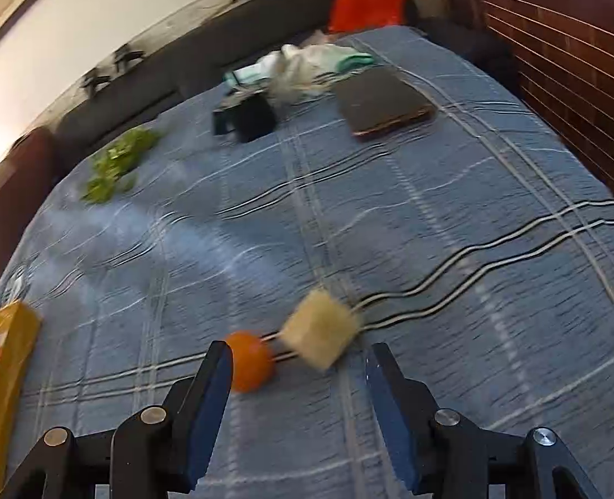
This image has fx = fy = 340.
Prompt: What distance separates the spot at (215, 390) from the spot at (410, 445)?
[1] 57 mm
[2] 232 mm
[3] 115 mm
Response: [1] 57 mm

Prompt: What distance separates the spot at (178, 14) from the spot at (516, 339)?
[1] 1796 mm
[2] 5865 mm
[3] 3245 mm
Response: [1] 1796 mm

Prompt: What distance separates the spot at (484, 222) from the spot at (218, 56)?
[1] 1441 mm
[2] 5624 mm
[3] 2847 mm
Response: [1] 1441 mm

Prompt: Is the separation between the spot at (178, 14) and the camera under 520 mm?
[1] No
[2] Yes
Response: [1] No

Prompt: I'd like the distance from the camera to the spot at (484, 222).
[1] 181 mm
[2] 84 mm
Response: [1] 181 mm

Prompt: Determine whether the spot at (516, 339) is located at a distance greater than 250 mm from the camera.
[1] Yes
[2] No
Response: [2] No

Prompt: Find the distance between the spot at (410, 445) and the camera.
[1] 67 mm
[2] 32 mm
Response: [1] 67 mm

Prompt: Is it the spot at (218, 56) or the spot at (475, 25) that's farther from the camera?
[1] the spot at (475, 25)
[2] the spot at (218, 56)
Response: [2] the spot at (218, 56)

